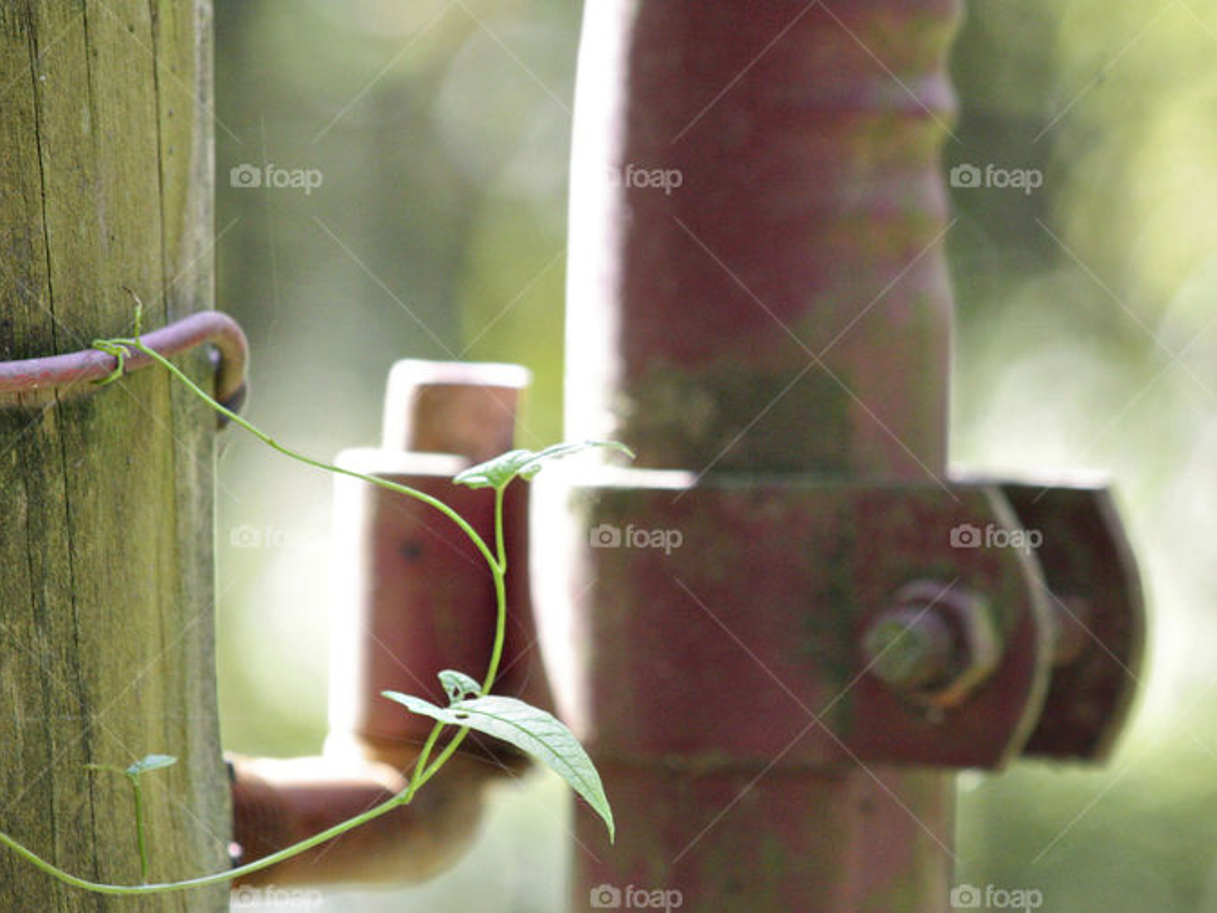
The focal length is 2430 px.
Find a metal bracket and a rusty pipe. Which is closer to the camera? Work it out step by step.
Metal bracket: pixel (839, 622), depth: about 34.3 cm
Rusty pipe: pixel (404, 641), depth: about 38.6 cm
Comparison: 34.3 < 38.6
Closer to the camera: metal bracket
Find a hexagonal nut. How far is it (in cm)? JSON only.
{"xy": [964, 634], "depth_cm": 33.6}
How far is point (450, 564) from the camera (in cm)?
38.5
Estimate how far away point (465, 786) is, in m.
0.394
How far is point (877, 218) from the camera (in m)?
0.342
